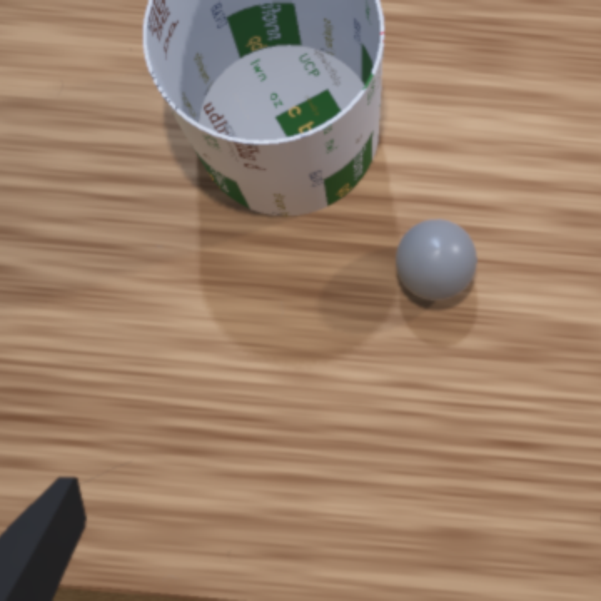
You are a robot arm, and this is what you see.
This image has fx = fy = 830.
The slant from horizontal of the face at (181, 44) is 89 deg.
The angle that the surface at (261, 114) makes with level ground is 0 deg.
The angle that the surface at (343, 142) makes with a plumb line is 1 deg.
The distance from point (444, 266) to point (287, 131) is 12.7 cm.
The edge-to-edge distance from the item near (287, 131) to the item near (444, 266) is 4.2 cm.
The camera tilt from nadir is 13 deg.
